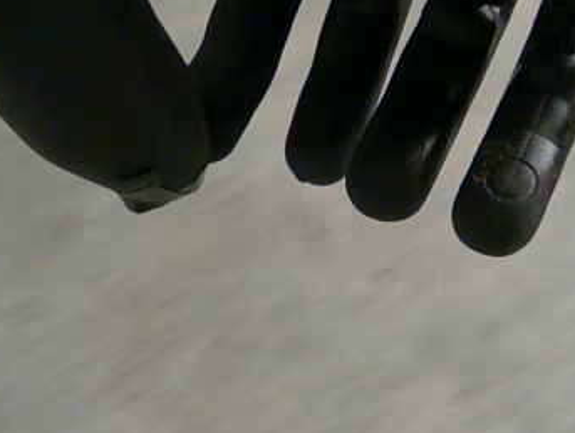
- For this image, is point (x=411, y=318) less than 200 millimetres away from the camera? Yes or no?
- no
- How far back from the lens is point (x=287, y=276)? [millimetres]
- Approximately 535 millimetres.
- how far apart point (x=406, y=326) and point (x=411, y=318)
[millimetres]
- roughly 8 millimetres
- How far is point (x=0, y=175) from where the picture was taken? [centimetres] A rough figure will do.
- The depth is 50 centimetres.
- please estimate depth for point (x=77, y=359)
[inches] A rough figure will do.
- Close to 19 inches.
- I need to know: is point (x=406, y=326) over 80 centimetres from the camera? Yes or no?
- no
